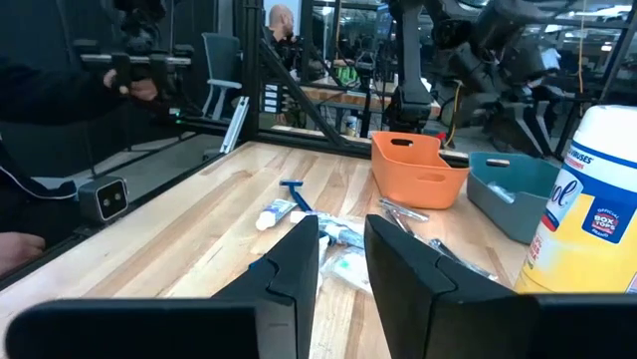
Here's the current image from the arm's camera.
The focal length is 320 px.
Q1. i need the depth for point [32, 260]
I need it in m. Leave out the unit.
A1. 0.329

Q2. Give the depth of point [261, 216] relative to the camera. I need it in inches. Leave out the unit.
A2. 17.5

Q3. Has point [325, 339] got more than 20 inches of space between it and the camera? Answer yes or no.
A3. no

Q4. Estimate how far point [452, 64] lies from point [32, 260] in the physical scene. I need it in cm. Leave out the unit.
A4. 59.8

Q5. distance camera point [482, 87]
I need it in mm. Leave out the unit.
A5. 447

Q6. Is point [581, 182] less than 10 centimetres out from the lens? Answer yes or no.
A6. no

